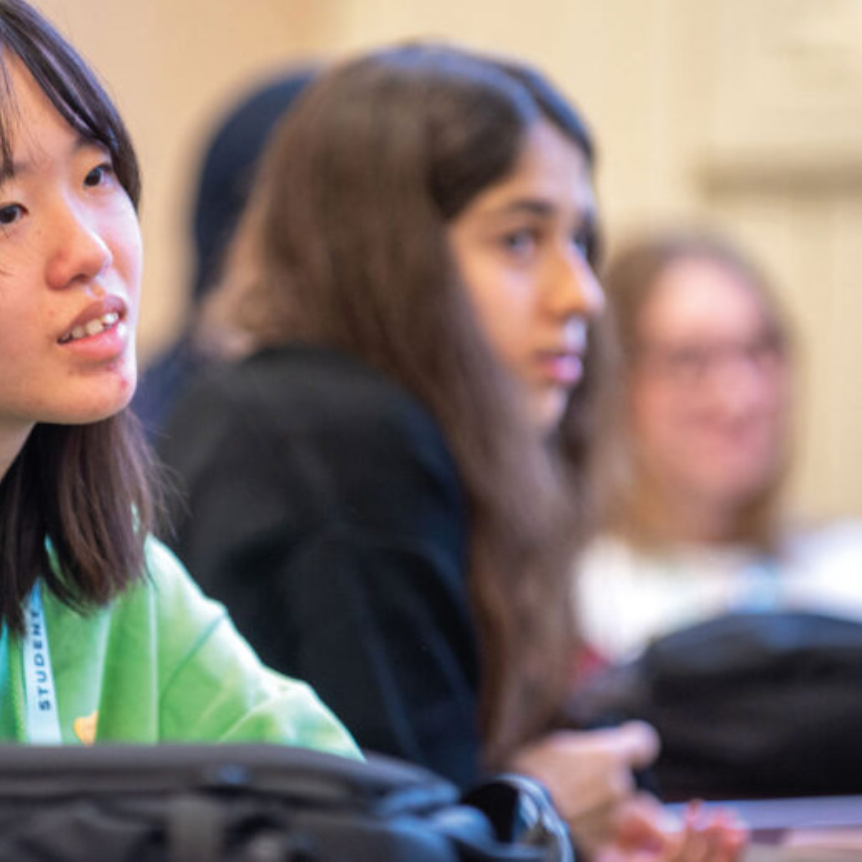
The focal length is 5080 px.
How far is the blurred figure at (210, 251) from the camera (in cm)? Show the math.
Edge pixels: (292, 70), (149, 436)
Real span ≈ 35.8 cm
Apparent span = sqrt((292 - 149)^2 + (436 - 70)^2) = 393 px
Depth = focal length * real span / apparent span = 5080 * 35.8 / 393 = 462.8 cm
